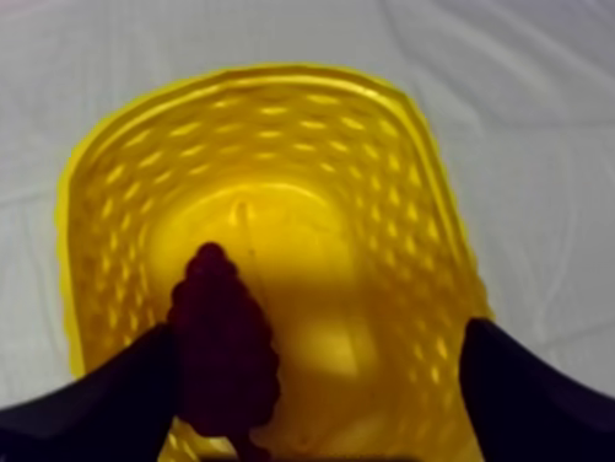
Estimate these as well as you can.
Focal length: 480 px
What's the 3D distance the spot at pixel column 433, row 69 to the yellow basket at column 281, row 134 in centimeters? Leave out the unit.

16.0

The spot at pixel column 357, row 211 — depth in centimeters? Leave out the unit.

30.0

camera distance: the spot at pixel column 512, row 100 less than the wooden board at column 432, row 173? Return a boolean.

not in view

